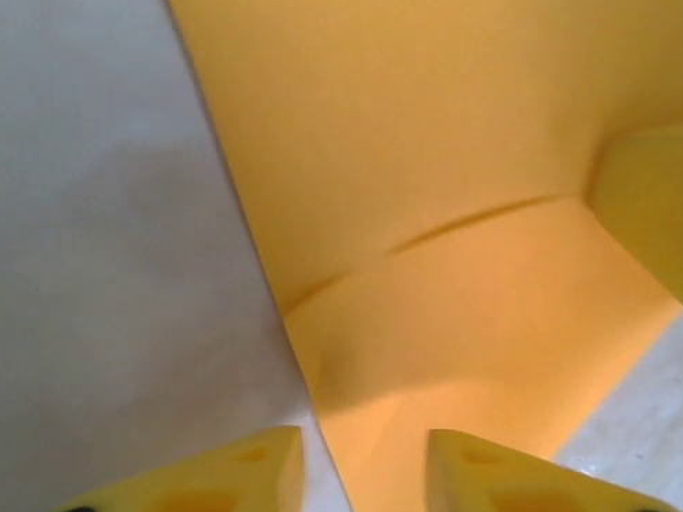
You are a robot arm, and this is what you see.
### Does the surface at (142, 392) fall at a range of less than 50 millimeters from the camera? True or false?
false

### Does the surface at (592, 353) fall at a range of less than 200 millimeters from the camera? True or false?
true

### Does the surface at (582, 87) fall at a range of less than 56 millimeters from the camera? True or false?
false

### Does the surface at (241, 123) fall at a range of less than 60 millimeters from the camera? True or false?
false

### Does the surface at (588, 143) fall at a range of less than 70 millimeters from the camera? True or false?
false

